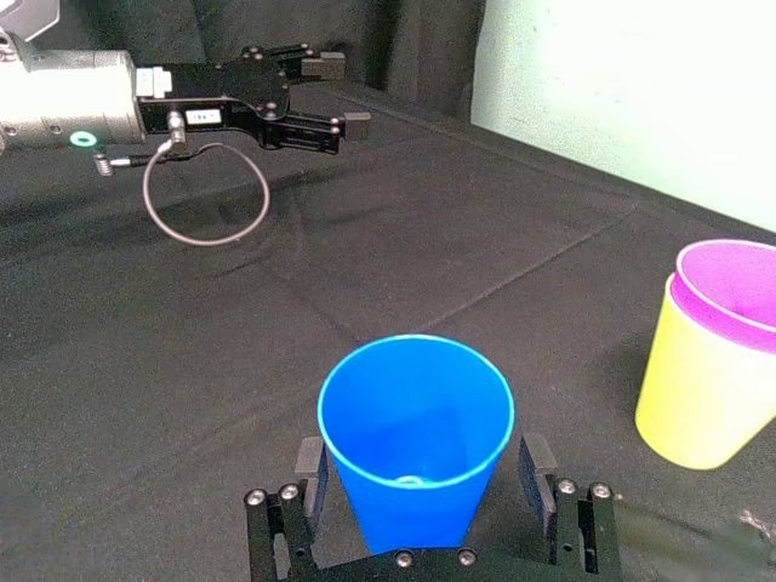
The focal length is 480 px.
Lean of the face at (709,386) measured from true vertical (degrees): 7
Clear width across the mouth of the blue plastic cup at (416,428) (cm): 6
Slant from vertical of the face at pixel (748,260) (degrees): 11
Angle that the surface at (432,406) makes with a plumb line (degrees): 6
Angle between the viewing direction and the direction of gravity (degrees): 53
